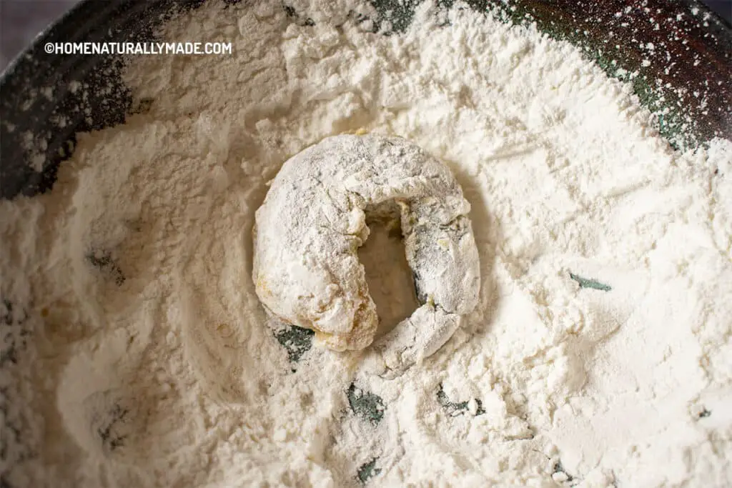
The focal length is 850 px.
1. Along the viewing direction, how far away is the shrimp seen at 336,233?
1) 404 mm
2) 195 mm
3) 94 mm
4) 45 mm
2
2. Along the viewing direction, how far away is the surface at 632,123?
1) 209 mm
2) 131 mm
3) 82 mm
1
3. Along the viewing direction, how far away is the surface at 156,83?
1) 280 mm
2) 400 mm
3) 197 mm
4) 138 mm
3
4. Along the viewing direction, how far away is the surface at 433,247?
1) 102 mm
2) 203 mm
2
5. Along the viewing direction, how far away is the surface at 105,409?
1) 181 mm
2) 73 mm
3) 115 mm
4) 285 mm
1
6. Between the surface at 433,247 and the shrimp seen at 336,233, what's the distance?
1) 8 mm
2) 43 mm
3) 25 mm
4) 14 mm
3
